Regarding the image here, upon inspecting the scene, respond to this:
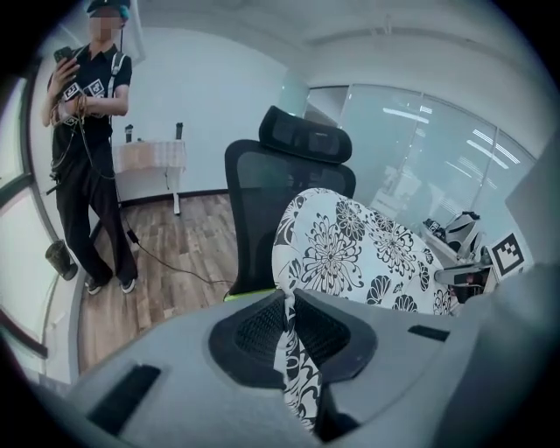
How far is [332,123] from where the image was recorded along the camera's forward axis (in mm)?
2059

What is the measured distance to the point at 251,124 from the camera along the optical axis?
1.767 metres

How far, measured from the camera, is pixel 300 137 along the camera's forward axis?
1.311 feet

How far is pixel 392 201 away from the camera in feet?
4.205

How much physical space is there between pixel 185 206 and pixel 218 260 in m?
1.122

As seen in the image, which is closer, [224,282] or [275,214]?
[275,214]

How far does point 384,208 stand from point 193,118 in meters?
2.661

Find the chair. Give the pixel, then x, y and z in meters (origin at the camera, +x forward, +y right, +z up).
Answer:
(262, 197), at (0.392, -0.060, 0.078)

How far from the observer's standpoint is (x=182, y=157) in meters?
1.113

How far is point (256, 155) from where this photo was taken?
1.189 ft

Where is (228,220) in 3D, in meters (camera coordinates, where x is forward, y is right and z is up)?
(1.572, -0.668, 0.027)

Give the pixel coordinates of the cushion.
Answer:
(354,249)

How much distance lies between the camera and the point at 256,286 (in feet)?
1.481

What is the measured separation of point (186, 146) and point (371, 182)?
2.598 m

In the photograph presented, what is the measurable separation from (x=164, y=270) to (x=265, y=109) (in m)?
2.487

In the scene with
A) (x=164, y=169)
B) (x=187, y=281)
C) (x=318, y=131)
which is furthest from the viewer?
(x=164, y=169)

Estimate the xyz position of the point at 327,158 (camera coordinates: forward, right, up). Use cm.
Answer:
(44.6, 16.5, 23.7)

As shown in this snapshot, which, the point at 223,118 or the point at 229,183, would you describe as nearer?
the point at 229,183

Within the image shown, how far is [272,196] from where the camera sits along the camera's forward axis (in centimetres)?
40.3
